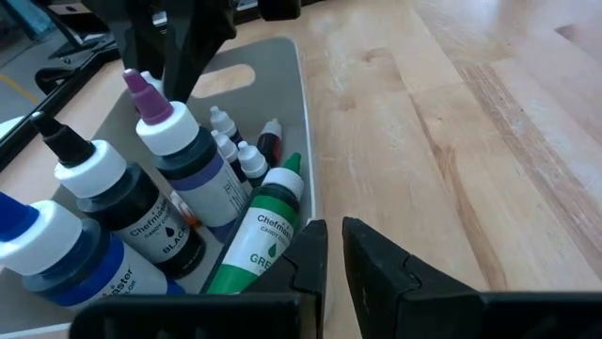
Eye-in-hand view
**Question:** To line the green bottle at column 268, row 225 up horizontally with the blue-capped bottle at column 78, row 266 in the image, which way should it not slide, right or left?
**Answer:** right

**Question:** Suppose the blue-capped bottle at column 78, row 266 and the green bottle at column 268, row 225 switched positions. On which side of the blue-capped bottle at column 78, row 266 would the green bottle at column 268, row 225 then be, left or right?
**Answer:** left

